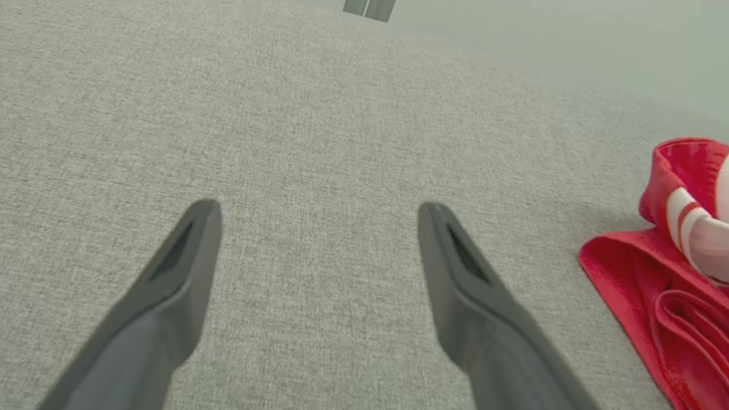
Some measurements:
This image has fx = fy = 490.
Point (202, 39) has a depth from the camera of 30 centimetres.
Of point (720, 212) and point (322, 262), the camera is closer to point (322, 262).
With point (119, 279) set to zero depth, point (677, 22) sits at 66 centimetres.
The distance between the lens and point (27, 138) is 20 centimetres.
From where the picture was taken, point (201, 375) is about 16 centimetres away.
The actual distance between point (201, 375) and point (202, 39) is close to 22 centimetres.
